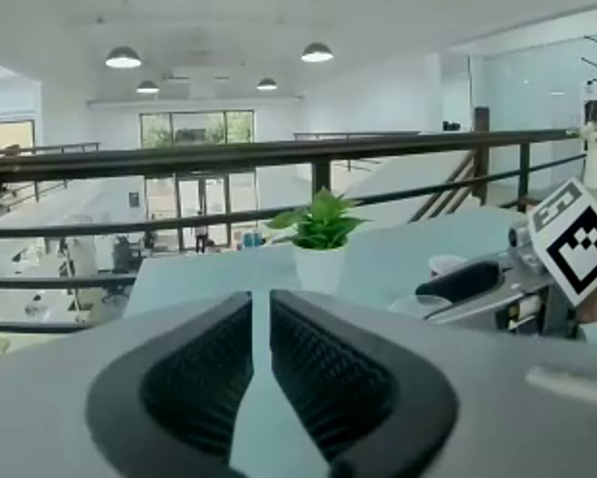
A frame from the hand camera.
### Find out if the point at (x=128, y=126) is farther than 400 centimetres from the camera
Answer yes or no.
Yes.

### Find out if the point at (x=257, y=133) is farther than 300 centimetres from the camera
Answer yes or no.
Yes.

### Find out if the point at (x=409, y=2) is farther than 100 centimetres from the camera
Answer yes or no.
Yes.

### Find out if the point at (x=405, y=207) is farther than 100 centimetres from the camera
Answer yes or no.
Yes.

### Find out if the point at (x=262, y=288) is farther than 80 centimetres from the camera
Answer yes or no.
No.

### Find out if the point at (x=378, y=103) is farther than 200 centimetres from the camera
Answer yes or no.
Yes.

